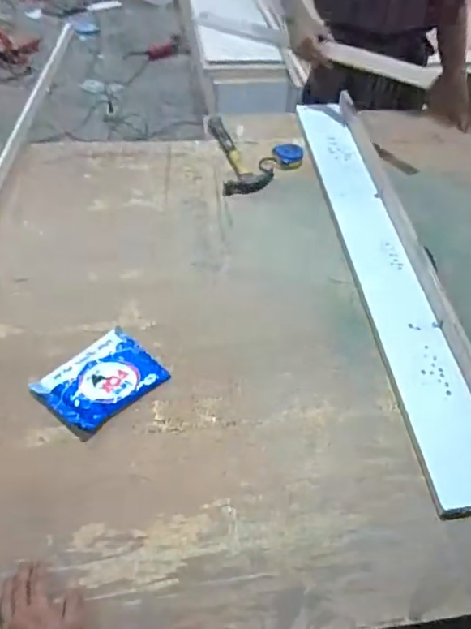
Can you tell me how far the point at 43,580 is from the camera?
0.645 metres

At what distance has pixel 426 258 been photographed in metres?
1.050

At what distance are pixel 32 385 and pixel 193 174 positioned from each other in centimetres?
68.1

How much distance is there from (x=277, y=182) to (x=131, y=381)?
673mm

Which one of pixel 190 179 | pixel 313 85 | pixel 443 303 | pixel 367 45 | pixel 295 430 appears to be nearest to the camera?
pixel 295 430

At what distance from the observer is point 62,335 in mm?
978

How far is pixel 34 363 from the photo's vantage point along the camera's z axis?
3.052ft

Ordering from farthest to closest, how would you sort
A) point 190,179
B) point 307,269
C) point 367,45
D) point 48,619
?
point 367,45 → point 190,179 → point 307,269 → point 48,619

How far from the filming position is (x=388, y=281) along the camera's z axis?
3.431 ft

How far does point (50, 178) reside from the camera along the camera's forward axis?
128.9 centimetres

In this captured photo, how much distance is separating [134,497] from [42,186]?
2.650ft

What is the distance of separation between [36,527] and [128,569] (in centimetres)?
15.1

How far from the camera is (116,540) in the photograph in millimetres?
703

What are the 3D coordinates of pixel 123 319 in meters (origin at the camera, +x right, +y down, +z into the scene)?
(-0.206, 0.017, 1.006)

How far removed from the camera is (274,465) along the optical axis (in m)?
0.775

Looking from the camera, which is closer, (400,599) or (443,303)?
(400,599)

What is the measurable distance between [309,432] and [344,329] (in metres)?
0.246

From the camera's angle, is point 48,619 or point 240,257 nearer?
point 48,619

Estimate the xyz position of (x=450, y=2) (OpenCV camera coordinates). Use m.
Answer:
(0.619, -0.870, 1.552)

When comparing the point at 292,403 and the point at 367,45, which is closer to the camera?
the point at 292,403

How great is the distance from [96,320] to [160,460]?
0.334 meters

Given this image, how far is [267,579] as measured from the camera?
0.648 meters

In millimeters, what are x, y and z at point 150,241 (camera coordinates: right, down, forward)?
(-176, -146, 1163)
